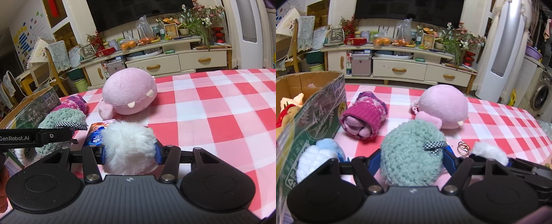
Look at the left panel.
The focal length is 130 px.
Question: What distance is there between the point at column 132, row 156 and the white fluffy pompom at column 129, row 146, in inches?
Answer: 0.4

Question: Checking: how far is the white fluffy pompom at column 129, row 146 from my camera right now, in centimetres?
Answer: 10.6

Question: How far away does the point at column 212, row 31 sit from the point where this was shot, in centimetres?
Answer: 96.7

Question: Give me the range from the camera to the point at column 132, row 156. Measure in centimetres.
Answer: 10.4

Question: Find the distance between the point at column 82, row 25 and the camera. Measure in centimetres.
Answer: 134.2

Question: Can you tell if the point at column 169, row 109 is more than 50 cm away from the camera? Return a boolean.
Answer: False

